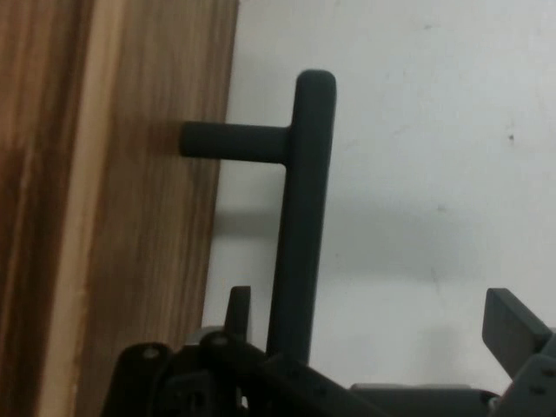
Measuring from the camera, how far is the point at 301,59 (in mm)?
265

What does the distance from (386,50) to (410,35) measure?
1.3cm

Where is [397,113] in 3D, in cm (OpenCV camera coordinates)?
(5.7, -4.5, 25.3)

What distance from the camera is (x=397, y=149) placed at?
0.828ft

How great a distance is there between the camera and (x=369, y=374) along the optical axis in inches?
9.77

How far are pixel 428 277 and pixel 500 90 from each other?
0.092 m

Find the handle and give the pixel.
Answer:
(299,208)

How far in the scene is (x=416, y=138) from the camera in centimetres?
25.1

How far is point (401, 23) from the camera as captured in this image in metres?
0.256

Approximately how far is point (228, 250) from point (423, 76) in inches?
5.04

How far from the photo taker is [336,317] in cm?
25.3

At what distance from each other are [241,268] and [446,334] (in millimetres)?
102

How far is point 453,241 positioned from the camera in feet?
0.801

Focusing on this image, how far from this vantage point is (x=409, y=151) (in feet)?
0.824

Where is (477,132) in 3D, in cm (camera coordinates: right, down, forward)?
(9.2, -3.5, 24.5)
